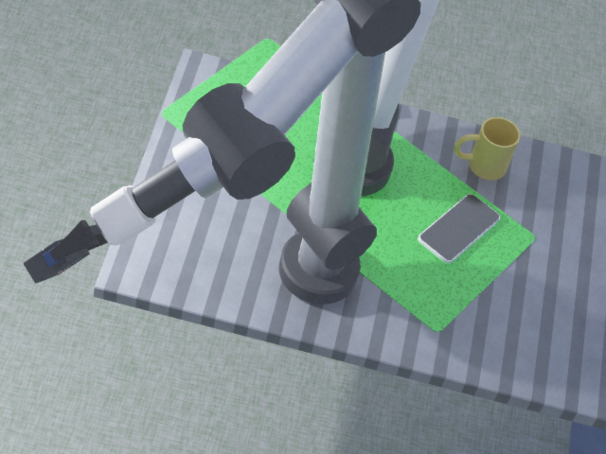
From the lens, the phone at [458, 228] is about 7.3 ft away.
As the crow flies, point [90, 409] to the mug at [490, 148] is 3.2 ft.
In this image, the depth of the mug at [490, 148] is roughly 7.4 ft.
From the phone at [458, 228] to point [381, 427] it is 2.2 ft.
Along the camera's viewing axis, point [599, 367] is 7.0 ft out.
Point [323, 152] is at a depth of 6.1 ft.
